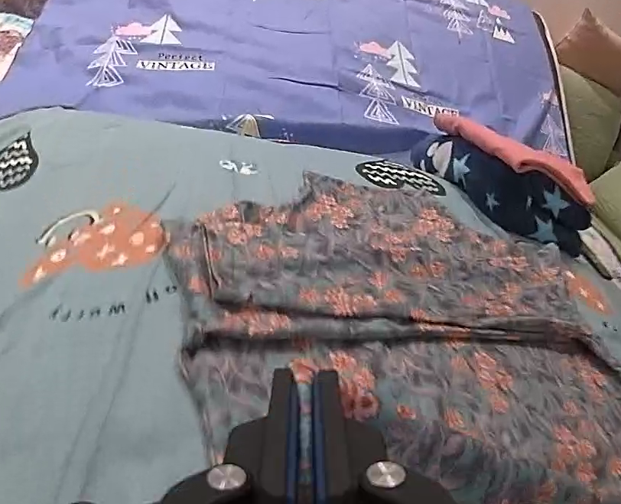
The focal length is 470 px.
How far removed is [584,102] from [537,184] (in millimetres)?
1008

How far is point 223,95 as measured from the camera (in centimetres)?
86.0

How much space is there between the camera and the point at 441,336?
0.383 meters

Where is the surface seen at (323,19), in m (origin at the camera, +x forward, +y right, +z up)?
(1.086, 0.033, 0.588)

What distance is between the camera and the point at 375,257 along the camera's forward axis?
17.81 inches

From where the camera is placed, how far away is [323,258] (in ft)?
1.402

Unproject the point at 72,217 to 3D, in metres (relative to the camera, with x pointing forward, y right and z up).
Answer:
(0.466, -0.259, 0.039)

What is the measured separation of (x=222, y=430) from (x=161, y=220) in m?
0.246

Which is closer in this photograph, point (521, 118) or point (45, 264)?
point (45, 264)

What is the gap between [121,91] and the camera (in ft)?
2.683

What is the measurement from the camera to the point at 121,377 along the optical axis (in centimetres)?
28.5

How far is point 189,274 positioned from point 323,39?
2.892 ft

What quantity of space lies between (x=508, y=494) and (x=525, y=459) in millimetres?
33

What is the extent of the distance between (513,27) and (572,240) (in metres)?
0.975

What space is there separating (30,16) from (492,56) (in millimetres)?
1266

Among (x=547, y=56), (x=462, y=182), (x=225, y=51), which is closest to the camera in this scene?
(x=462, y=182)

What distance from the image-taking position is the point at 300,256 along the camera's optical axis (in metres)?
0.420

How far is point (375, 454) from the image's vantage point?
9.0 centimetres

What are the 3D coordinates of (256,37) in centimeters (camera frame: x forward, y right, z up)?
(101.6, -12.4, 50.2)

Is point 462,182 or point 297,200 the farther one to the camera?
point 462,182

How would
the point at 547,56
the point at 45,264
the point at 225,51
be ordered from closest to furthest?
the point at 45,264 → the point at 225,51 → the point at 547,56

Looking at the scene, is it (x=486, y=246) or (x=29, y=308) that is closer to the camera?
(x=29, y=308)

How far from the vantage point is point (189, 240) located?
40.1 centimetres
